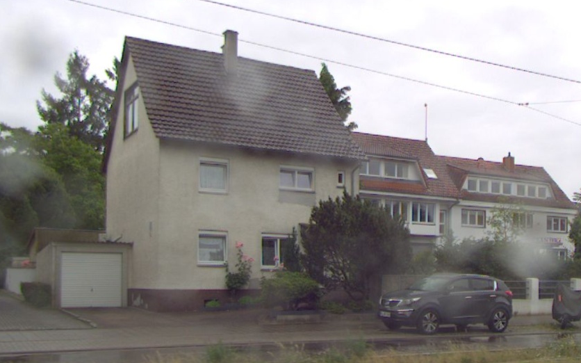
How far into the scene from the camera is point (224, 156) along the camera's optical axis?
26448 millimetres

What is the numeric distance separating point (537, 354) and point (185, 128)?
16.8m

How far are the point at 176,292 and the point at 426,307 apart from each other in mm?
10243

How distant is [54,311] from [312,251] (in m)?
8.81

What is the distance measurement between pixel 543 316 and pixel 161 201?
13909mm

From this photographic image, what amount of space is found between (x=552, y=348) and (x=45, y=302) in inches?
769

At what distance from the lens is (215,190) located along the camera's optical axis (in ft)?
85.5

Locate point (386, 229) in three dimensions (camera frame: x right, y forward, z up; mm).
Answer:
(3077, 21781, -1477)

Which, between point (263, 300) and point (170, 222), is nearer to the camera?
point (263, 300)

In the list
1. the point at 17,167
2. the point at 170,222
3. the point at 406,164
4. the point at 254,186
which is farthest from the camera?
the point at 406,164

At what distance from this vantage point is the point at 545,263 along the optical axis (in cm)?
2739

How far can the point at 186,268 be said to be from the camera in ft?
82.9

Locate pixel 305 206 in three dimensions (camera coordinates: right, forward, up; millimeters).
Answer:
(630, 27720, -981)

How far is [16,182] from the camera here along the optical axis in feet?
160

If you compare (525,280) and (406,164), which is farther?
(406,164)

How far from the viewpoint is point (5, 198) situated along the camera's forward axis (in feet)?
158

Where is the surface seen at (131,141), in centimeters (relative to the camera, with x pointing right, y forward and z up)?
(-641, 2853, 150)

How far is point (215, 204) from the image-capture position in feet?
85.3

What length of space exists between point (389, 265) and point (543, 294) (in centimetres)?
711

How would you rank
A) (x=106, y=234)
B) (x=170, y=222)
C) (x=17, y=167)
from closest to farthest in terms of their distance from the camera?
(x=170, y=222) → (x=106, y=234) → (x=17, y=167)

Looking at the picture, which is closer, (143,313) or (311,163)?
(143,313)

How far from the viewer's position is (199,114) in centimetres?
2713

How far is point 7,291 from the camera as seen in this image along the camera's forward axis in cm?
3688
